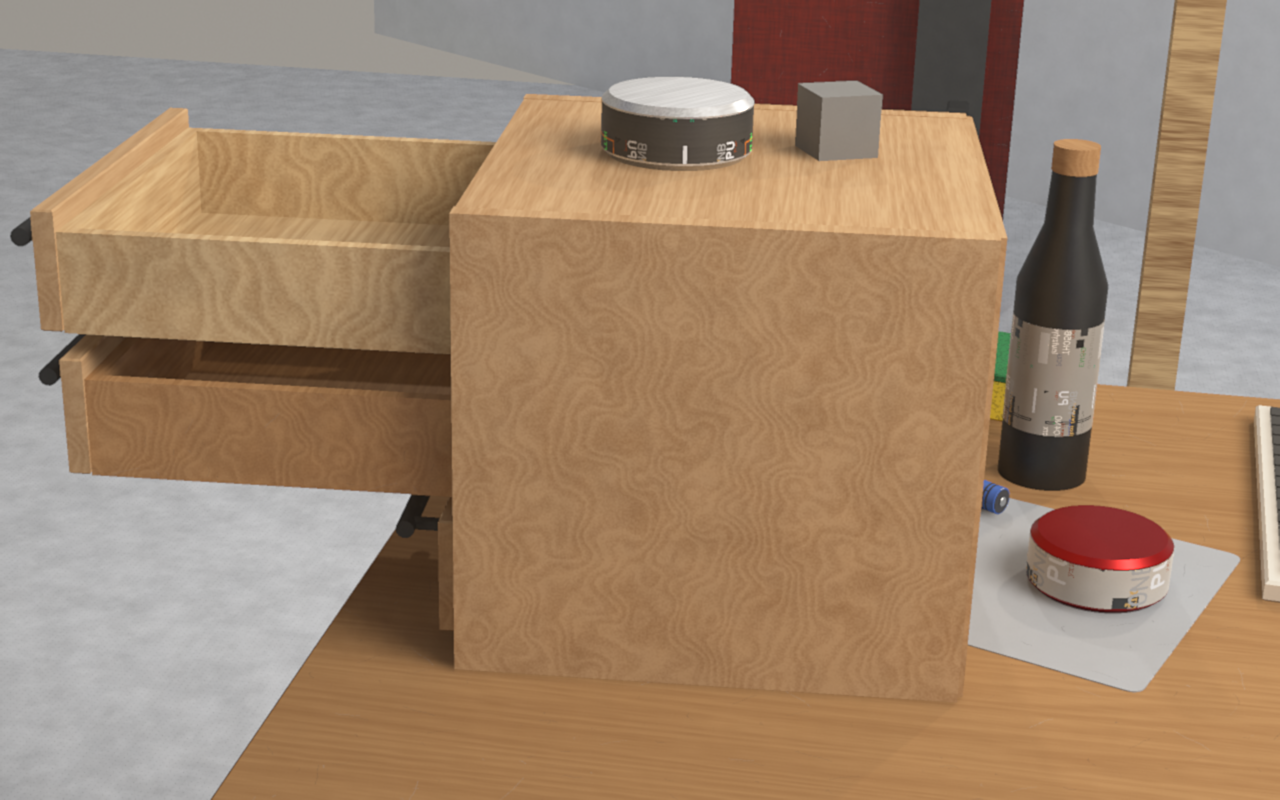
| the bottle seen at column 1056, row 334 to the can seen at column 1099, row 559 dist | 19.3 cm. |
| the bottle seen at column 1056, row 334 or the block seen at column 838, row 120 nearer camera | The block. |
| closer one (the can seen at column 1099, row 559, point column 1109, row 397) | The can seen at column 1099, row 559. |
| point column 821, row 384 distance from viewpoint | 100.3 cm. |
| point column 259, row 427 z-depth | 106.2 cm. |
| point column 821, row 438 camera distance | 101.3 cm. |
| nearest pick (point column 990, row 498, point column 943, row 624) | Point column 943, row 624. |
